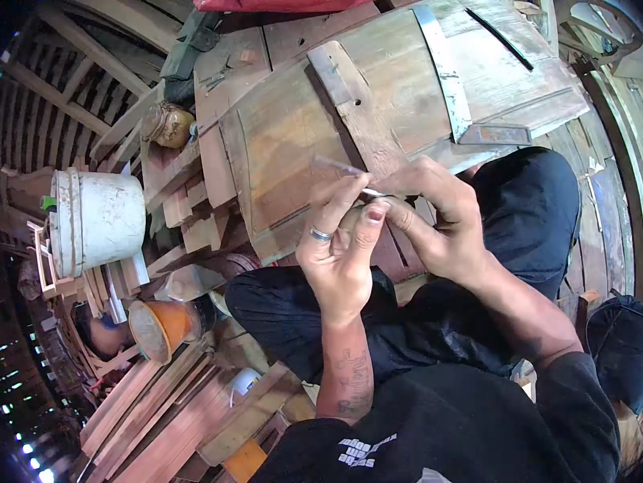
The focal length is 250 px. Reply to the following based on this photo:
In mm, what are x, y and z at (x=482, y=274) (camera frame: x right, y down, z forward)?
(157, 32, 203)

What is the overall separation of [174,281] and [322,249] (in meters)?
0.696

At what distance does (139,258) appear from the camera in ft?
2.758

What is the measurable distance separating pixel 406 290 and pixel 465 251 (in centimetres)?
28.7

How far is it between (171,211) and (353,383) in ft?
2.107

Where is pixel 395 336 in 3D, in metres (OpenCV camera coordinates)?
(0.118, 0.152, 0.366)

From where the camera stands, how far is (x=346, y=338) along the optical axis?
262 millimetres

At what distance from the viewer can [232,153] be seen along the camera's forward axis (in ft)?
1.241

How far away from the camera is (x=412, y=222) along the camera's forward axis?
20.0 cm

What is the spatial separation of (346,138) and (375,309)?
0.290 metres

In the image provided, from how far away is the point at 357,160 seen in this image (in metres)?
0.284

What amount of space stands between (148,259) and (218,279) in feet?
3.140

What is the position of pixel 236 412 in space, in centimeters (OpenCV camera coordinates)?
(-18.7, 36.3, 41.5)

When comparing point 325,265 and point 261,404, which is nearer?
point 325,265

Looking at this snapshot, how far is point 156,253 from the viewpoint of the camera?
1277 millimetres

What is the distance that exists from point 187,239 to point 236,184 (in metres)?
0.407

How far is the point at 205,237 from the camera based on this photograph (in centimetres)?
64.8

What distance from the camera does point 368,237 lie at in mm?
203

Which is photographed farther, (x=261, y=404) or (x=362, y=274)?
(x=261, y=404)

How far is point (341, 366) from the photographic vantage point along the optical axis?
0.276 metres
